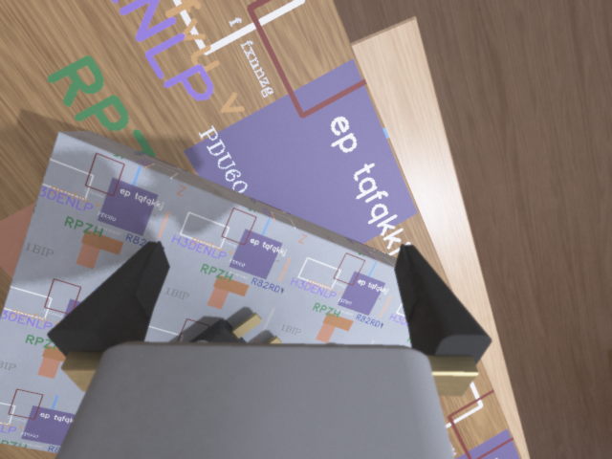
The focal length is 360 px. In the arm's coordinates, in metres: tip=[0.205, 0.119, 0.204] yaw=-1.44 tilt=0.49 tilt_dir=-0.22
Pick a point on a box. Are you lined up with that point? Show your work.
Box: pixel (204, 284)
Where the gripper would land: (262, 200)
Offset right in the image ≈ -0.041 m
Offset up in the image ≈ -0.043 m
Image right, in the arm's axes = (cos(yaw), sin(yaw)) = (cos(-1.44), sin(-1.44)) = (0.130, -0.991)
Image up, in the arm's axes = (-sin(yaw), cos(yaw)) = (0.991, 0.130)
Move = offset right × image right + offset up × image up = -0.041 × (0.130, -0.991) + (-0.043) × (0.991, 0.130) = (-0.048, 0.035) m
Target = tip + move = (0.205, 0.119) + (-0.048, 0.035) = (0.157, 0.154) m
Length of the move = √((-0.048)² + 0.035²) = 0.059 m
Lined up (within 0.02 m)? 0.059 ≥ 0.02, so no
